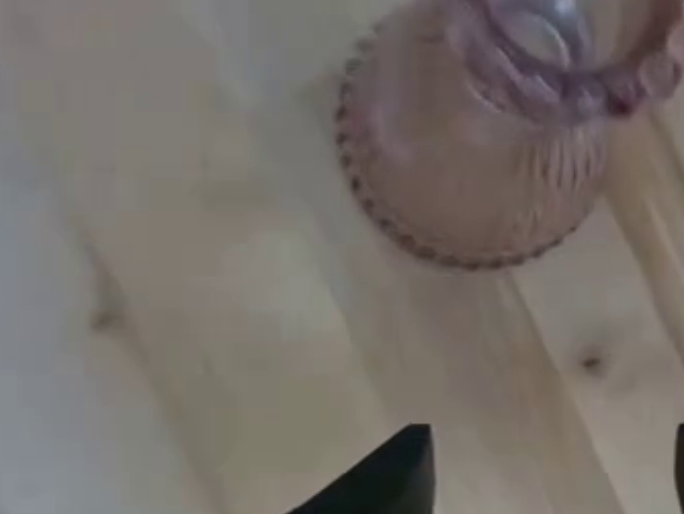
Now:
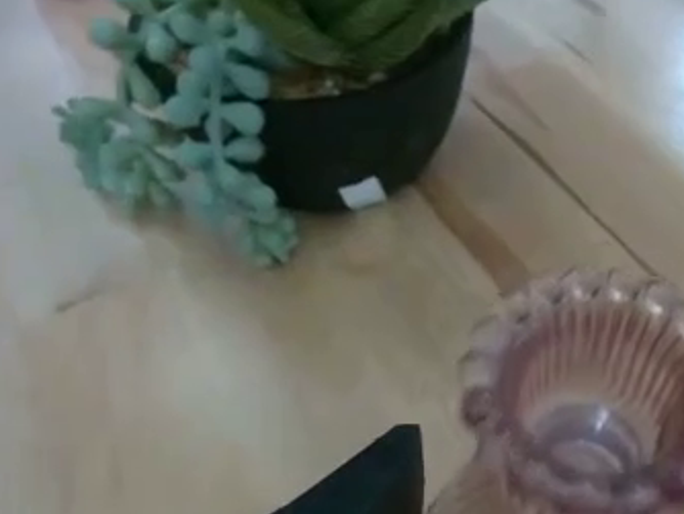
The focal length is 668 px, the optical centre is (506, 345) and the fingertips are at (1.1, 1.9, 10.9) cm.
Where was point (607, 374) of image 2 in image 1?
out of view
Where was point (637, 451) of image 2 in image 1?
[590, 46]
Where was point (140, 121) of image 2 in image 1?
out of view
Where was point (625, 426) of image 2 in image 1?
[586, 18]
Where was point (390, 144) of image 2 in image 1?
out of view
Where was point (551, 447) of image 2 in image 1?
[506, 19]
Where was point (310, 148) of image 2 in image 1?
out of view
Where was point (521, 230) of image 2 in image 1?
out of view
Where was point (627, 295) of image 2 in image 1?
out of view
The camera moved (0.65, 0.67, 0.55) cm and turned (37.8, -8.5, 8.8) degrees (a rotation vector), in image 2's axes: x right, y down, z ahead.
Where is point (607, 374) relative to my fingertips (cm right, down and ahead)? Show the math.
Same point in image 1: out of view, so can't triangulate
Depth by eye: about 9.9 cm
Right of the camera = (x - centre x) * depth / focal length = (607 - 506) * 9.9 / 668 = 1.5 cm
Down from the camera = (y - centre y) * depth / focal length = (374 - 345) * 9.9 / 668 = 0.4 cm
Offset = (right, down, depth) - fingertips = (1.5, 0.4, 9.9) - (1.1, 1.9, 10.9) = (0.4, -1.5, -1.0) cm
Would the fingertips close on that exact spot? maybe
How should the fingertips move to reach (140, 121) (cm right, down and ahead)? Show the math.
Same point in image 1: out of view, so can't triangulate
Depth by eye: about 18.4 cm
Right of the camera = (x - centre x) * depth / focal length = (140 - 506) * 18.4 / 668 = -10.1 cm
Down from the camera = (y - centre y) * depth / focal length = (121 - 345) * 18.4 / 668 = -6.2 cm
Offset = (right, down, depth) - fingertips = (-10.1, -6.2, 18.4) - (1.1, 1.9, 10.9) = (-11.2, -8.1, 7.5) cm
Would the fingertips close on that exact spot? no
